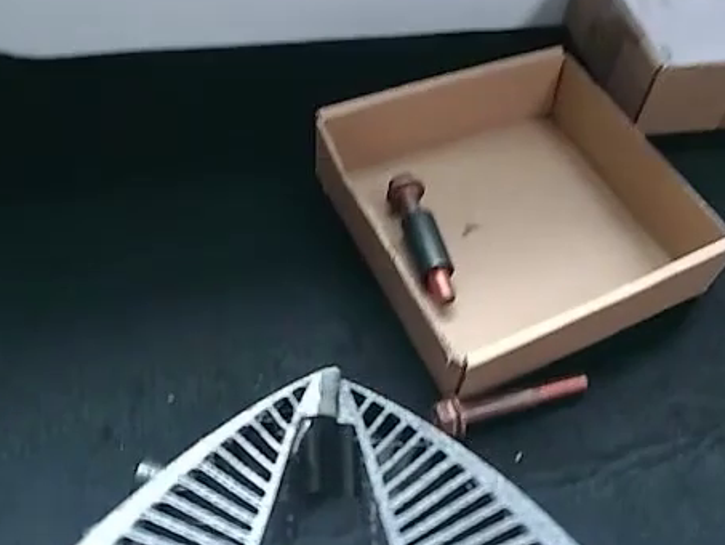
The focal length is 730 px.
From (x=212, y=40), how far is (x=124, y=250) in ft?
0.50

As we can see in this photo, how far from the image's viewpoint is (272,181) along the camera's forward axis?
37.9 centimetres

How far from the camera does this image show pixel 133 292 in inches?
12.94

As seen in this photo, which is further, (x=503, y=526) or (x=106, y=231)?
(x=106, y=231)

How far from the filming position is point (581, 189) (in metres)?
0.39

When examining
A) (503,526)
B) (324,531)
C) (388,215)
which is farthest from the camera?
(388,215)

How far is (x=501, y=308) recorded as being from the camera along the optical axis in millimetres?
337

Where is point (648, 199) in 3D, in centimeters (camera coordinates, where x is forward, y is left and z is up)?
(38.0, -15.2, 3.9)

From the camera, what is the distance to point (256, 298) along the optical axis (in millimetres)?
333

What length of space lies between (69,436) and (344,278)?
0.444 ft

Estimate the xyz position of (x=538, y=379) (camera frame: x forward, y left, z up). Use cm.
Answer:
(32.5, -7.9, -4.8)

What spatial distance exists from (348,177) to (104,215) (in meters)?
0.12

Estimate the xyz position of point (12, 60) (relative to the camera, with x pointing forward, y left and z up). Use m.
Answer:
(0.407, 0.191, 0.116)

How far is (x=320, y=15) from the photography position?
1.408 feet

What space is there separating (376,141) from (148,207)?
0.12m

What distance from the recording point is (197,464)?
0.10 metres

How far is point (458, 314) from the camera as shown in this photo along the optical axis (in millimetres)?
334

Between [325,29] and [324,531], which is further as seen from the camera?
[325,29]

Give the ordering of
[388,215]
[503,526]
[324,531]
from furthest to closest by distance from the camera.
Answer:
[388,215], [324,531], [503,526]

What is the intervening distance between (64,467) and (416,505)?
8.83 inches

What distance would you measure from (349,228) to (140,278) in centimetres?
10.2

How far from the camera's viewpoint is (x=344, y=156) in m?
0.37

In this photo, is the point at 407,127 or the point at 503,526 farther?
the point at 407,127
